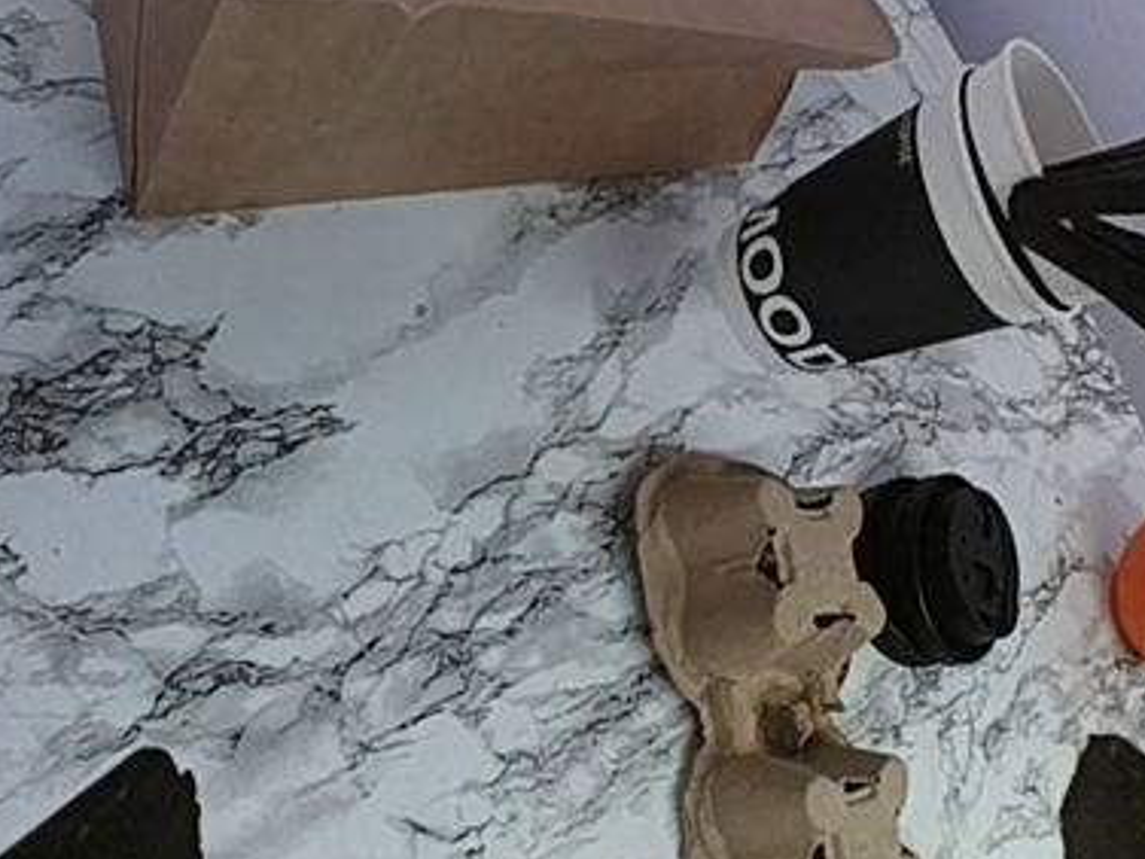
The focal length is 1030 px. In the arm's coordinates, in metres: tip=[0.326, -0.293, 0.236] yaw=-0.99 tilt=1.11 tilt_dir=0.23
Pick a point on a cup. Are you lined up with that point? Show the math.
Cup: at (887, 251)
Where the gripper would land if it went straight down: (192, 823)
Gap right in the image ≈ 0.153 m
Gap up in the image ≈ 0.169 m
Image right, in the arm's axes = (cos(yaw), sin(yaw)) = (cos(-0.99), sin(-0.99)) = (0.549, -0.836)
Image up, in the arm's axes = (-sin(yaw), cos(yaw)) = (0.836, 0.549)
Move = gap right × image right + gap up × image up = 0.153 × (0.549, -0.836) + 0.169 × (0.836, 0.549) = (0.225, -0.035) m
Target = tip + move = (0.326, -0.293) + (0.225, -0.035) = (0.551, -0.328) m
Distance to move = √(0.225² + (-0.035)²) = 0.228 m
Lined up (within 0.02 m)? 0.228 ≥ 0.02, so no
